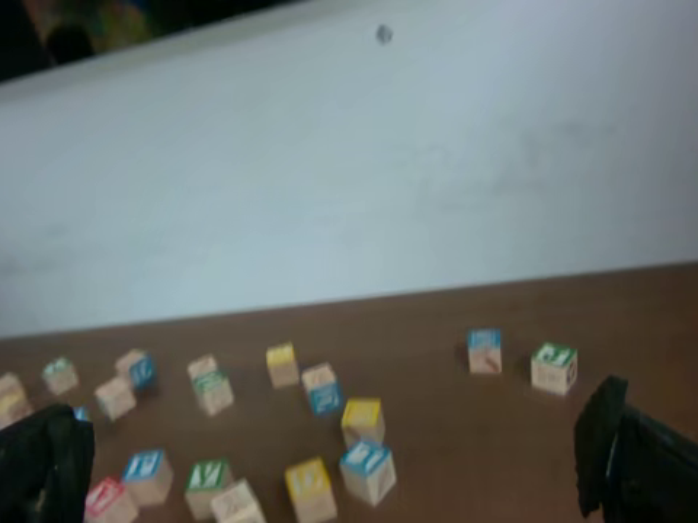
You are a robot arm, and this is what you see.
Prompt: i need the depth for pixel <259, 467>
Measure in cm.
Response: Estimated at 42 centimeters.

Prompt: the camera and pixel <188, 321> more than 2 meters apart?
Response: Nope.

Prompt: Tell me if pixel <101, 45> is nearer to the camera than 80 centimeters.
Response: Yep.

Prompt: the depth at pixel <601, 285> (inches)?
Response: Approximately 24 inches.

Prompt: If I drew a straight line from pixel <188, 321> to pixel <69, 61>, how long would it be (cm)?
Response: It's about 40 centimeters.

